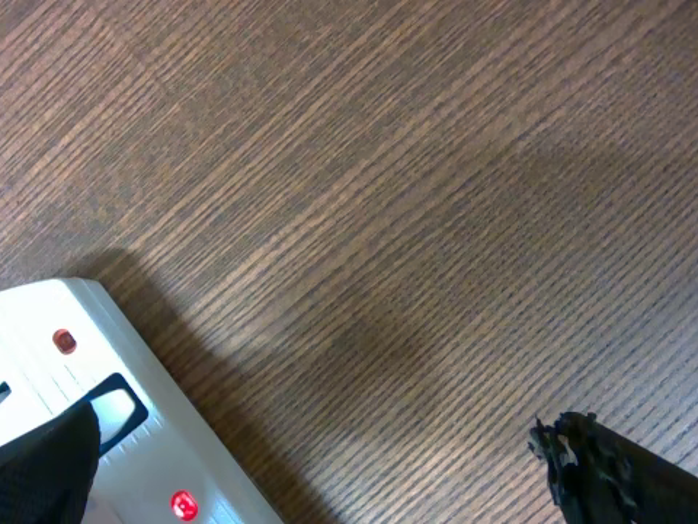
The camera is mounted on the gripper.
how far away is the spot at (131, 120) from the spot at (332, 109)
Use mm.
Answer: It's about 66 mm.
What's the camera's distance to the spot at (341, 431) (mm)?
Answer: Roughly 134 mm.
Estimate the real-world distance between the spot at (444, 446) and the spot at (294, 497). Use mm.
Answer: Estimated: 45 mm.
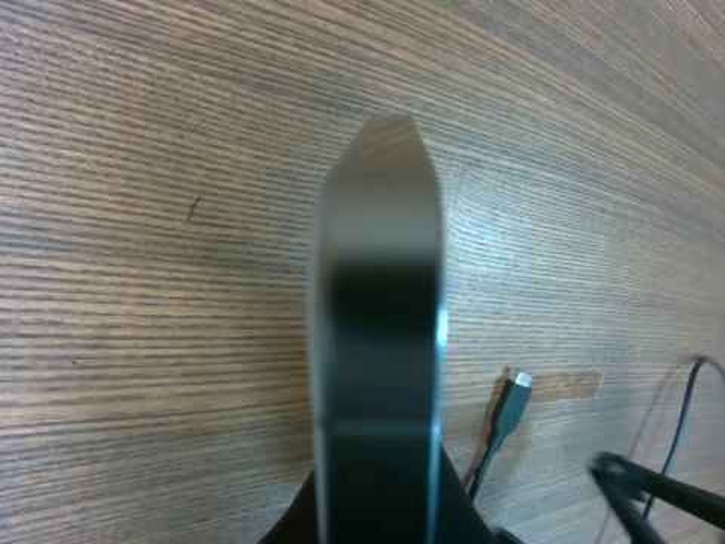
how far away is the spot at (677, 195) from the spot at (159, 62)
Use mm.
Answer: It's about 292 mm.
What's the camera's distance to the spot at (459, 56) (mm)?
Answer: Roughly 179 mm.
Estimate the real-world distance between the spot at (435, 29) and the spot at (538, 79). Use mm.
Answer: Estimated: 58 mm.
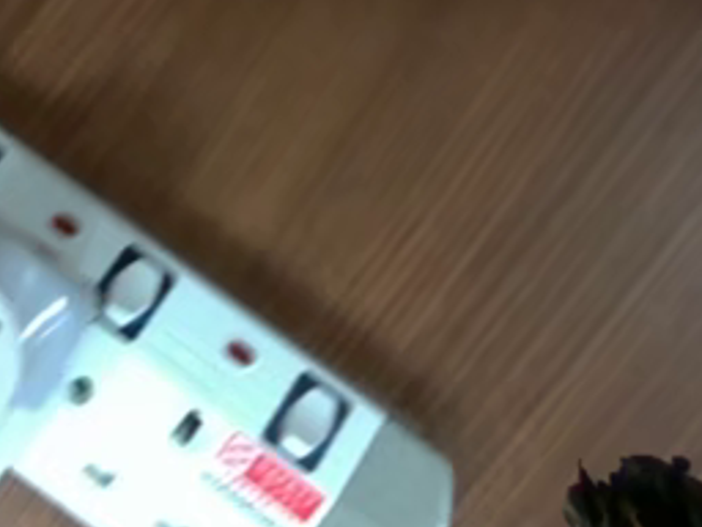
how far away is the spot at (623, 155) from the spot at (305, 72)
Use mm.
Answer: It's about 88 mm.
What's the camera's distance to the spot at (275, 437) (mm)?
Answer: Roughly 225 mm.
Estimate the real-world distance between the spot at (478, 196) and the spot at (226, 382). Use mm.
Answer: Estimated: 85 mm.
